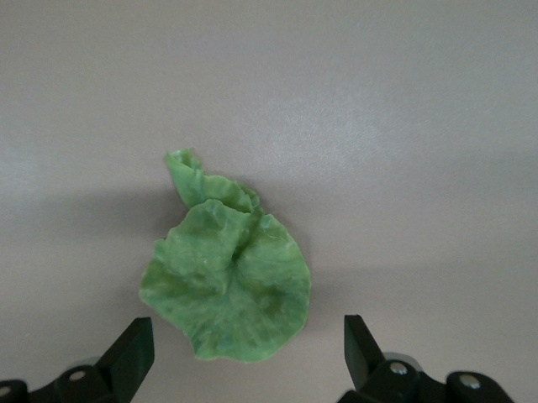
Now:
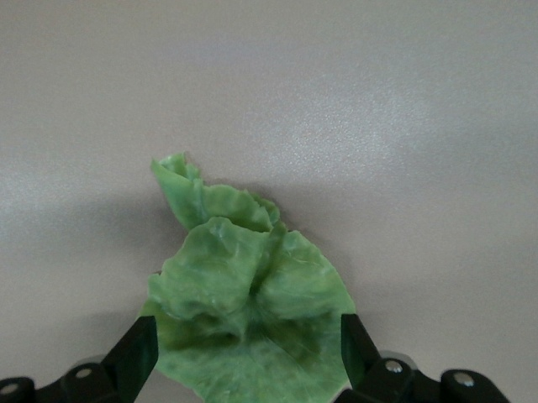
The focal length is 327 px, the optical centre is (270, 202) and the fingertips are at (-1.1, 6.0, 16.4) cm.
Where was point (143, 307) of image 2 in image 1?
[148, 265]
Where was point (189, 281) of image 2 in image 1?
[187, 246]
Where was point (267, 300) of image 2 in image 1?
[245, 264]
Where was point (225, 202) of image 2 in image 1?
[219, 189]
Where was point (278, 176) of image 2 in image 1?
[260, 172]
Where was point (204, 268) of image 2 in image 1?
[200, 236]
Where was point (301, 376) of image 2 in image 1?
[266, 321]
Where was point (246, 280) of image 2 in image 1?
[231, 247]
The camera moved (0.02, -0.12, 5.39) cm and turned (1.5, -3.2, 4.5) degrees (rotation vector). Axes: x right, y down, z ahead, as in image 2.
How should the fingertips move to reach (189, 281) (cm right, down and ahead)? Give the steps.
Same point in image 1: (187, 246)
Lens distortion: small
Corrected for the turn = (187, 246) rotated by (-1.5, 3.2, -4.5) degrees = (210, 260)
Parallax in x = 210 - 189 = 21 px
Pixels from centre = 210 - 270 = -60 px
Depth = (focal length * move right - pixels from centre * move ahead) / parallax = (327 * 0.02 - (-60) * 5.39) / 21 = (6.54 - (-323.4)) / 21 = 329.94 / 21 = 15.7 cm
Right of the camera = (x - centre x) * depth / focal length = (189 - 270) * 15.7 / 327 = -3.9 cm
Down from the camera = (y - centre y) * depth / focal length = (281 - 202) * 15.7 / 327 = 3.8 cm
Offset = (right, down, depth) - fingertips = (-3.9, 3.8, 15.7) - (-1.1, 6.0, 16.4) = (-2.8, -2.2, -0.7) cm
Between the fingers? no
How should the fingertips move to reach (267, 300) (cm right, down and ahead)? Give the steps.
Same point in image 1: (245, 264)
Lens distortion: small
Corrected for the turn = (245, 264) rotated by (-1.5, 3.2, -4.5) degrees = (268, 274)
Parallax in y = 274 - 300 = -26 px
Pixels from centre = 274 - 202 = 72 px
Depth = (focal length * move down - pixels from centre * move ahead) / parallax = (327 * (-0.12) - 72 * 5.39) / (-26) = (-39.24 - 388.08) / (-26) = -427.32 / (-26) = 16.4 cm
Right of the camera = (x - centre x) * depth / focal length = (267 - 270) * 16.4 / 327 = -0.2 cm
Down from the camera = (y - centre y) * depth / focal length = (300 - 202) * 16.4 / 327 = 4.9 cm
Offset = (right, down, depth) - fingertips = (-0.2, 4.9, 16.4) - (-1.1, 6.0, 16.4) = (0.9, -1.1, 0.0) cm
Between the fingers? maybe
